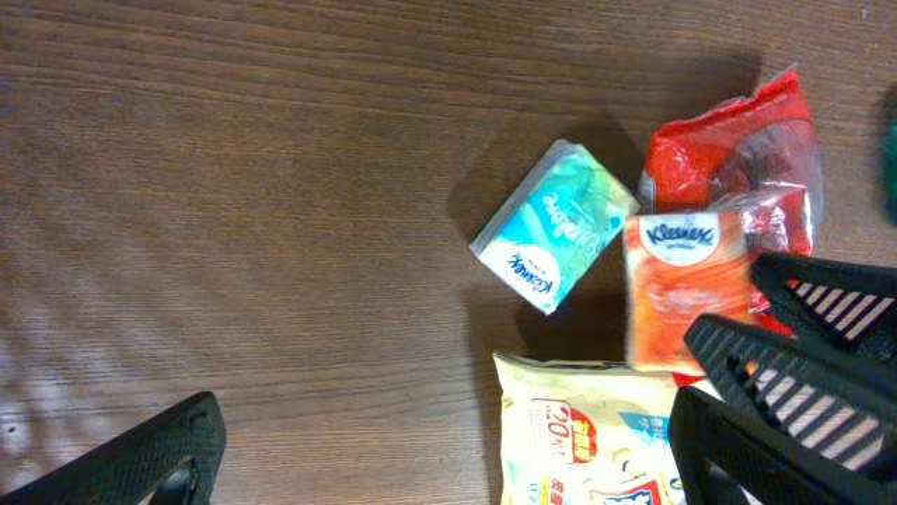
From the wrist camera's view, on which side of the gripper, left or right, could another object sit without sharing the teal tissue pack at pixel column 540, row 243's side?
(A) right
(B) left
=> B
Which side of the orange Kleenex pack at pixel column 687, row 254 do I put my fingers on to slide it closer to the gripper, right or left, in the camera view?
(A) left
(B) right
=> B
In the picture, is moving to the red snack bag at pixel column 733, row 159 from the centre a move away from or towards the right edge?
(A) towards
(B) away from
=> A
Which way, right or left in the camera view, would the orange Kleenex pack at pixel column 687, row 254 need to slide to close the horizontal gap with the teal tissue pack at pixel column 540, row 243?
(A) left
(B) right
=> A
